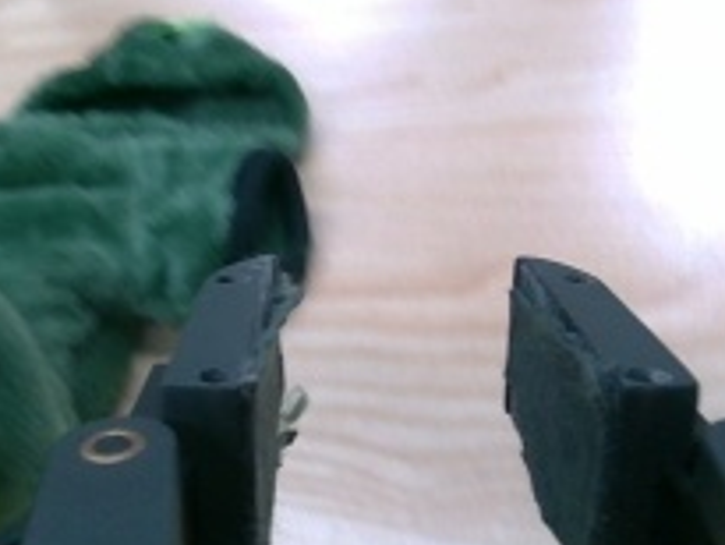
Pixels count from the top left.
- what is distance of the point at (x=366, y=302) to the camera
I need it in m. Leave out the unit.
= 0.226
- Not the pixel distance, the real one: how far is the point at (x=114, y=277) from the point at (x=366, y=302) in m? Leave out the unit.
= 0.073
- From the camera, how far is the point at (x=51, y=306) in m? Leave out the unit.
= 0.210
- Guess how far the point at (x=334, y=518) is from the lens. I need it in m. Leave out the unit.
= 0.180
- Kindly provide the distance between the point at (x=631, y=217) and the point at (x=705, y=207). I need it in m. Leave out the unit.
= 0.020
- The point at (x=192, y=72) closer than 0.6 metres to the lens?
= Yep.
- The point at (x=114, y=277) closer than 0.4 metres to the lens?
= Yep.
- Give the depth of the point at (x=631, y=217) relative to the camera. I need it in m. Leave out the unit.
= 0.226
